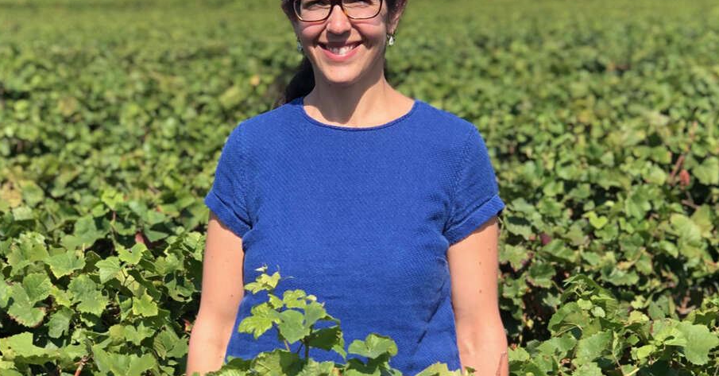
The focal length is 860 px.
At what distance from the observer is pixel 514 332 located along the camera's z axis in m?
3.88

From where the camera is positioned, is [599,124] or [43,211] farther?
[599,124]

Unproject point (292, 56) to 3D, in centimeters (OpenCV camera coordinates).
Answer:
(-97, -192, 1261)

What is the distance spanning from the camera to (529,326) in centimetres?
383

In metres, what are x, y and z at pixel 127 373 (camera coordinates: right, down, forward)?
(-0.51, 0.41, 1.93)

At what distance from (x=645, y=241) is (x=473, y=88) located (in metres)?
4.95

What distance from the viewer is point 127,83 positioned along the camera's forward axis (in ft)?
29.7

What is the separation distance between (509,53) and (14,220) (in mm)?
10003

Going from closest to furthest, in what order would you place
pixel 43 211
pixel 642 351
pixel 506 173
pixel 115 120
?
pixel 642 351
pixel 43 211
pixel 506 173
pixel 115 120

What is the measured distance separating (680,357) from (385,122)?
0.94 meters

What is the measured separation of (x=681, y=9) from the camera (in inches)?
1096

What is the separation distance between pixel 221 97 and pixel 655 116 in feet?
13.8

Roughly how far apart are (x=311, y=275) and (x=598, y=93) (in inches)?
271

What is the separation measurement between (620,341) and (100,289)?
1.51 metres

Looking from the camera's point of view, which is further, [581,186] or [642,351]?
[581,186]

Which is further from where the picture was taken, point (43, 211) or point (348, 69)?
point (43, 211)

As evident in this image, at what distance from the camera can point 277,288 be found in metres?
2.09

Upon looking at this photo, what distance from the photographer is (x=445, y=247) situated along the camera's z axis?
211 centimetres

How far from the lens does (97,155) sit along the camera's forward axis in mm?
6167

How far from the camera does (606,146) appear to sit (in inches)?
209

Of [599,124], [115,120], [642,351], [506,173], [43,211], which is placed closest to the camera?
[642,351]

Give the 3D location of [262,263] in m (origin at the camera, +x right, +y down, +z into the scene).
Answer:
(-0.23, 0.18, 2.09)

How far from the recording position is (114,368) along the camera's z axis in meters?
1.92
